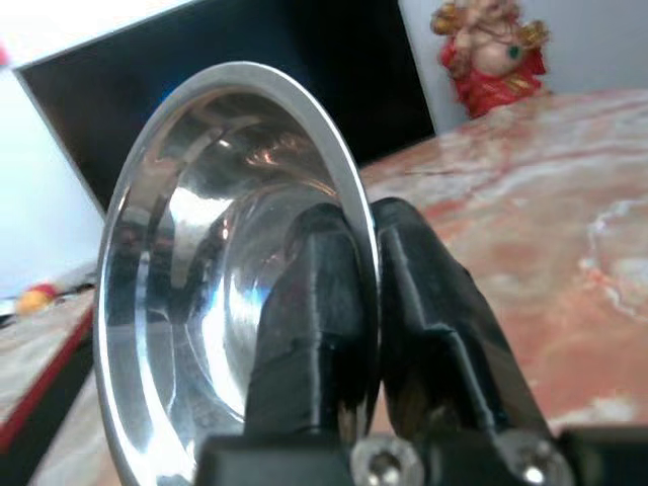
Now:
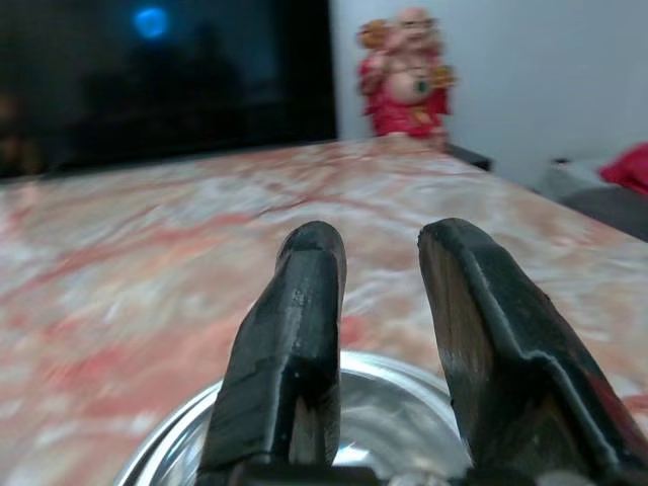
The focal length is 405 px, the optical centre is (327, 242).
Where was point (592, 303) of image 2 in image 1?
out of view
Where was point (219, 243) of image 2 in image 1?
[460, 228]
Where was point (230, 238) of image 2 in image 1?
[466, 221]
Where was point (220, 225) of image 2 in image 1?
[438, 214]
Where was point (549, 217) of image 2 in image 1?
out of view
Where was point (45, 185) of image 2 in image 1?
hidden
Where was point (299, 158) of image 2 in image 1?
[441, 147]
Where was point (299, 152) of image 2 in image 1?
[435, 142]
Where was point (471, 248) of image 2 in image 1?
on the gripper
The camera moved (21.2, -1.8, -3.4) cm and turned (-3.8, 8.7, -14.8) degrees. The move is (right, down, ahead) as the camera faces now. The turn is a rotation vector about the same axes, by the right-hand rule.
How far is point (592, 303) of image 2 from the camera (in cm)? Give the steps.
Same point in image 1: out of view, so can't triangulate
Estimated depth ≈ 34.1 cm
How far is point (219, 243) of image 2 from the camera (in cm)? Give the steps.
Same point in image 1: (460, 228)
Lens distortion: small
Corrected for the turn = (460, 228) rotated by (3.8, -8.7, 14.8) degrees = (398, 228)
Disparity in x = 398 − 219 = 179 px
Pixels from centre = 398 − 327 = 71 px
Depth = (focal length × move right − pixels from centre × move ahead) ÷ disparity = (405 × 21.2 − 71 × (-3.4)) ÷ 179 = (8586 − (-241.4)) ÷ 179 = 8827.4 ÷ 179 = 49.3 cm
